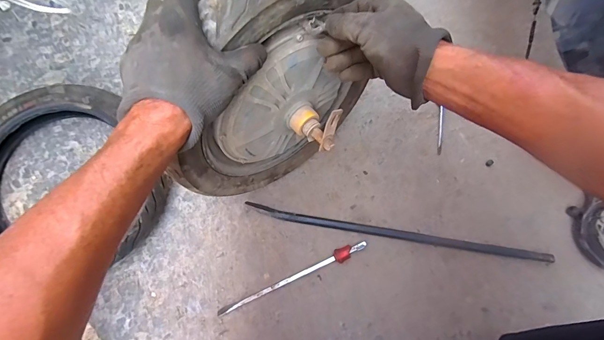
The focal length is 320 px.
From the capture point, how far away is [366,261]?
0.568m

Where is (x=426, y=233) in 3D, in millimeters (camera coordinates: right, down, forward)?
(225, 114, 586)

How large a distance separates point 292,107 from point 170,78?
18.7 cm

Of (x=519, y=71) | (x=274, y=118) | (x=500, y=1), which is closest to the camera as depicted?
(x=519, y=71)

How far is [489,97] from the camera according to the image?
274 millimetres

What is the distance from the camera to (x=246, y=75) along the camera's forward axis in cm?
29.4

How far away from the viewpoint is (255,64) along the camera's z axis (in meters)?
0.303

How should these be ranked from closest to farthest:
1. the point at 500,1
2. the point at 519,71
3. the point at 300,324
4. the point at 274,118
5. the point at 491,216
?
the point at 519,71 < the point at 274,118 < the point at 300,324 < the point at 491,216 < the point at 500,1

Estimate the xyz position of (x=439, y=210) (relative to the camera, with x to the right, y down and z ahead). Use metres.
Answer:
(0.255, 0.075, 0.600)

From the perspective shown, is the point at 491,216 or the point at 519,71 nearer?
the point at 519,71

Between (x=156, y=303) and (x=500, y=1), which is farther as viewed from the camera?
(x=500, y=1)

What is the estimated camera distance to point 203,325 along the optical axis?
543mm

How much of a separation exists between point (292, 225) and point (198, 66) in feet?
1.235

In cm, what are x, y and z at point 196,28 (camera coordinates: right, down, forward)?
(-8.8, -11.8, 27.1)

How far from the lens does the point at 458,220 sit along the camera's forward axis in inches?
23.51

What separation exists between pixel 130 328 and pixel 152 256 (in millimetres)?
119

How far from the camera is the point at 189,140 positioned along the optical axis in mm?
271

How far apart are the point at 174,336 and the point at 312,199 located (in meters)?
0.325

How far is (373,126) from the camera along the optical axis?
631 millimetres

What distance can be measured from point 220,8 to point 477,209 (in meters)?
0.553

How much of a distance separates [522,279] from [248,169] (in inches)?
20.09

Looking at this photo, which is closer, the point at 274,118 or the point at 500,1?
the point at 274,118

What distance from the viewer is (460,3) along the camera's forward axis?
701 millimetres
